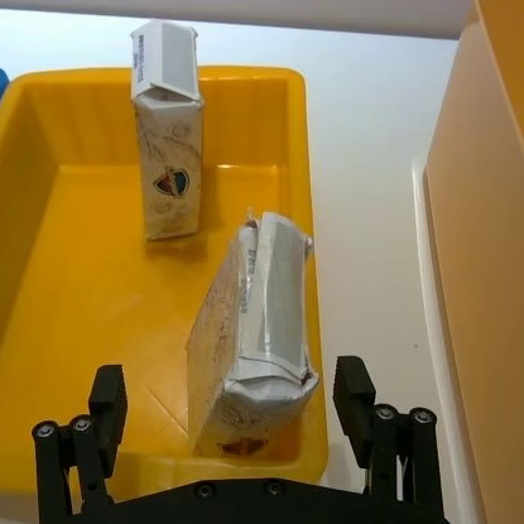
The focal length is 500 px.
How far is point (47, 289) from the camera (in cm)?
30.8
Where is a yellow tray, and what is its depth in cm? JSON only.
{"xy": [44, 287], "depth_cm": 31.0}
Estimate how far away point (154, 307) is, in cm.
30.0
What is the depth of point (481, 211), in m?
0.23
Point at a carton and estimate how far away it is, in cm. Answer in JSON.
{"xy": [167, 100], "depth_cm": 24.1}
